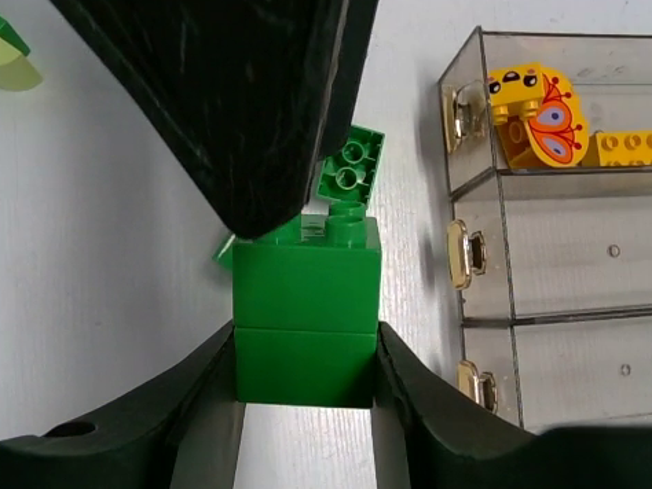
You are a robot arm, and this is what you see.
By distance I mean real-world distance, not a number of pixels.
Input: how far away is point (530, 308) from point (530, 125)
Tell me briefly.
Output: Straight line: 113 millimeters.
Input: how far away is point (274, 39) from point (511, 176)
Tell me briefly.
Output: Straight line: 237 millimeters.
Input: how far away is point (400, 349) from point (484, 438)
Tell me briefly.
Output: Straight line: 49 millimeters.
